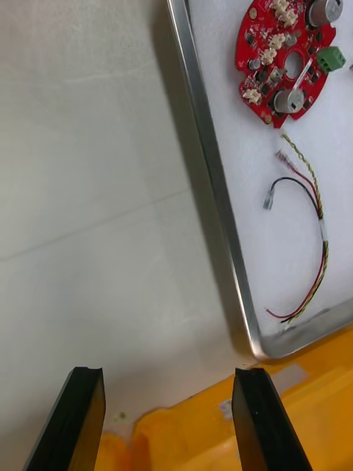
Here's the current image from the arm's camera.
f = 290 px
[request] To grasp the white connector at (254, 97), what opening width is needed? (Unit: centimeters)
[reply] 1.1 centimetres
[request] distance camera the circuit board
(Unit: centimeters)
[reply] 20.2 centimetres
